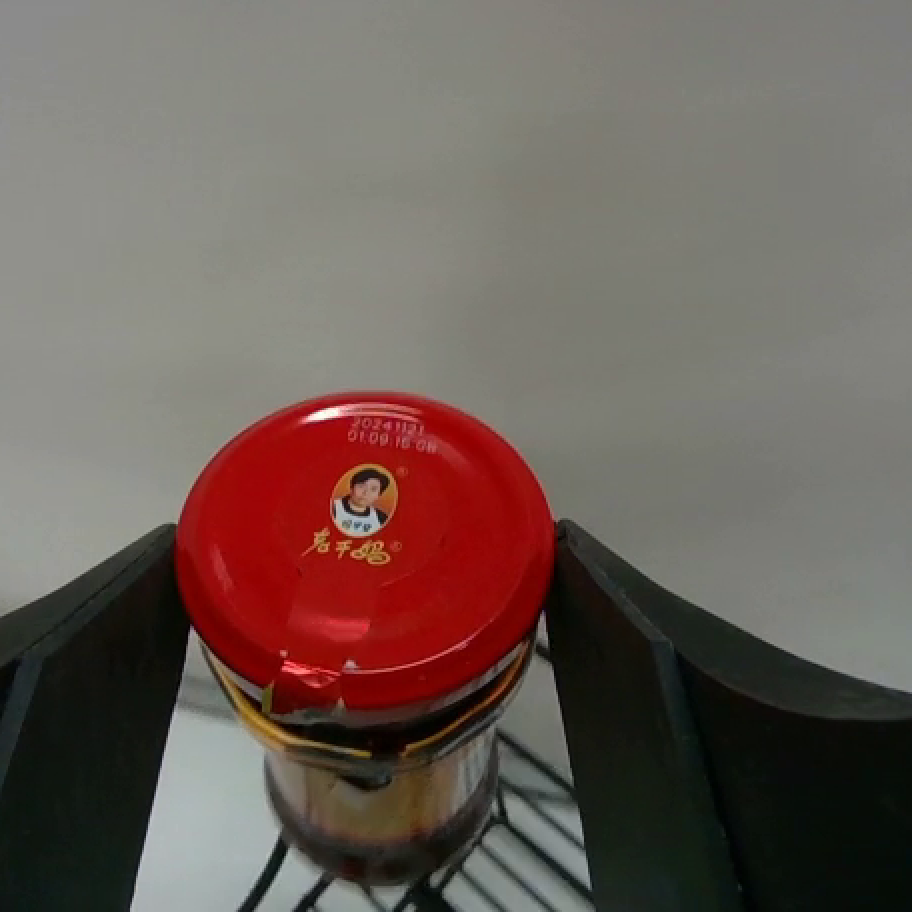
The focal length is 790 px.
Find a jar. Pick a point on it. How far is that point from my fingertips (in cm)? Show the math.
Where the fingertips would meet: at (370, 540), depth ≈ 14.9 cm
Jar: at (365, 541), depth ≈ 13.1 cm
Forward = object depth − fingertip depth = 13.1 − 14.9 = -1.8 cm
Right of the fingertips ≈ 0.0 cm
Down from the fingertips ≈ -0.2 cm
Distance = √(forward² + right² + down²) = √((-1.8)² + 0.0² + (-0.2)²) = 1.8 cm
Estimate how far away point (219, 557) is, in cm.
12.9
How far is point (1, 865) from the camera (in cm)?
7.4
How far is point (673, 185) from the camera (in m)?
0.215
